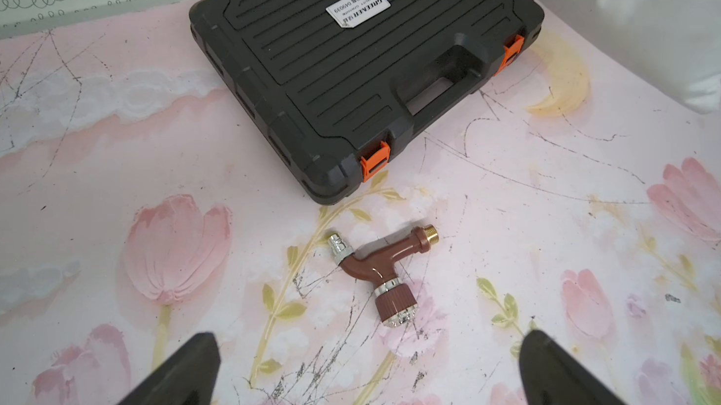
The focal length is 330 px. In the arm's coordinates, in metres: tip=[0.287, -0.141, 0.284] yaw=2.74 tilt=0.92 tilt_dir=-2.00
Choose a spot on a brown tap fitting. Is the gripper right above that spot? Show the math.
Brown tap fitting: pixel (396, 302)
Where the gripper would land: (358, 339)
Error right in the picture ≈ 0.035 m
Error up in the picture ≈ 0.030 m
Picture right, in the arm's axes = (cos(yaw), sin(yaw)) = (cos(2.74), sin(2.74)) = (-0.920, 0.391)
Picture up, in the arm's axes = (-sin(yaw), cos(yaw)) = (-0.391, -0.920)
Move = error right × picture right + error up × picture up = 0.035 × (-0.920, 0.391) + 0.030 × (-0.391, -0.920) = (-0.044, -0.014) m
New position = tip + move = (0.287, -0.141) + (-0.044, -0.014) = (0.243, -0.155) m
Distance to move = √((-0.044)² + (-0.014)²) = 0.046 m
Lined up (within 0.02 m)? 0.046 ≥ 0.02, so no
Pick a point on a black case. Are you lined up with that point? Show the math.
Black case: pixel (327, 83)
Where the gripper would land: (358, 339)
Error right in the picture ≈ -0.038 m
Error up in the picture ≈ 0.230 m
Picture right, in the arm's axes = (cos(yaw), sin(yaw)) = (cos(2.74), sin(2.74)) = (-0.920, 0.391)
Picture up, in the arm's axes = (-sin(yaw), cos(yaw)) = (-0.391, -0.920)
Move = error right × picture right + error up × picture up = -0.038 × (-0.920, 0.391) + 0.230 × (-0.391, -0.920) = (-0.055, -0.226) m
New position = tip + move = (0.287, -0.141) + (-0.055, -0.226) = (0.232, -0.367) m
Distance to move = √((-0.055)² + (-0.226)²) = 0.233 m
Lined up (within 0.02 m)? 0.233 ≥ 0.02, so no
